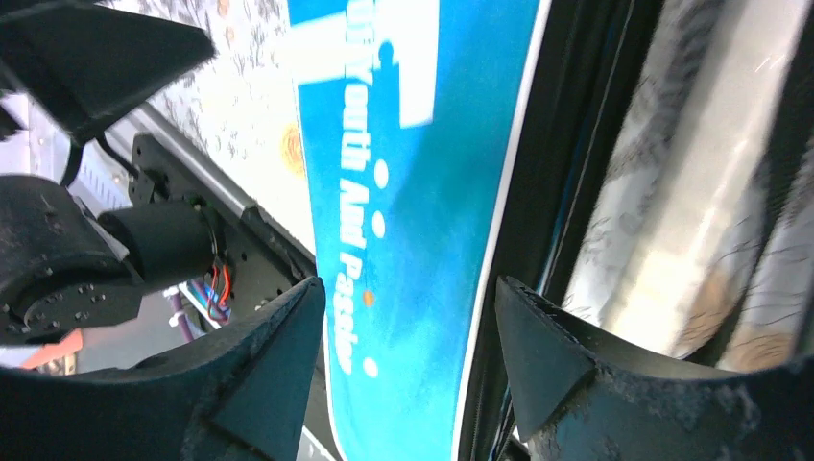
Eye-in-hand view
Best lateral move for the gripper to clear the piping located at (481,286): left.
Direction to move the gripper sideways, toward the shiny tube located at (690,193): right.
Looking at the image, the piping located at (481,286) is positioned relative to the shiny tube located at (690,193) in this vertical direction: down.
